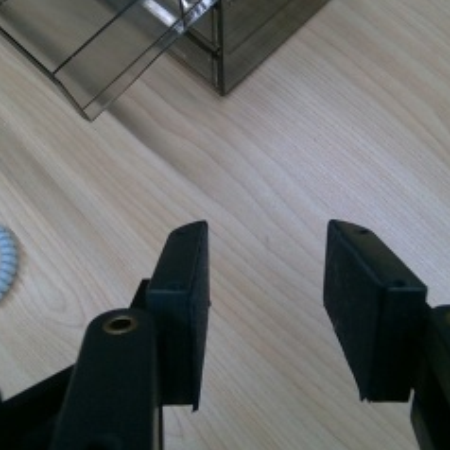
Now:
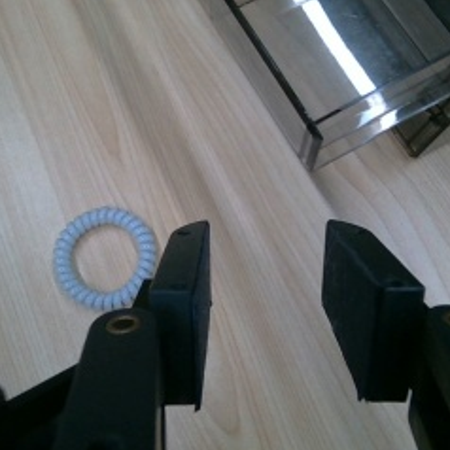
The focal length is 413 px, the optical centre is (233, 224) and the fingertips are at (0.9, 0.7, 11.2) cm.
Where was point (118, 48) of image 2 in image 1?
out of view
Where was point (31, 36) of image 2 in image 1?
out of view
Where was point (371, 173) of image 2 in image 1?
[190, 118]
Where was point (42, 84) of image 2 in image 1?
out of view
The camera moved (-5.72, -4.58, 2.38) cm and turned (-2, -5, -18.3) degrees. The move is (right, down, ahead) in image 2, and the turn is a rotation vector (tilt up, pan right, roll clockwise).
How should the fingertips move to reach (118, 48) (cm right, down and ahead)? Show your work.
Same point in image 1: out of view, so can't triangulate
Depth ≈ 24.5 cm
Right of the camera ≈ -6.9 cm
Down from the camera ≈ -10.6 cm
From the fingertips = (right, down, depth) − fingertips = (-6.9, -10.6, 24.5) − (0.9, 0.7, 11.2) = (-7.8, -11.3, 13.3) cm
Would the fingertips close on that exact spot? no
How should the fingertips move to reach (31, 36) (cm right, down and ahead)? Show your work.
Same point in image 1: out of view, so can't triangulate
Depth ≈ 24.7 cm
Right of the camera ≈ -12.3 cm
Down from the camera ≈ -11.4 cm
From the fingertips = (right, down, depth) − fingertips = (-12.3, -11.4, 24.7) − (0.9, 0.7, 11.2) = (-13.2, -12.1, 13.5) cm
Would the fingertips close on that exact spot? no
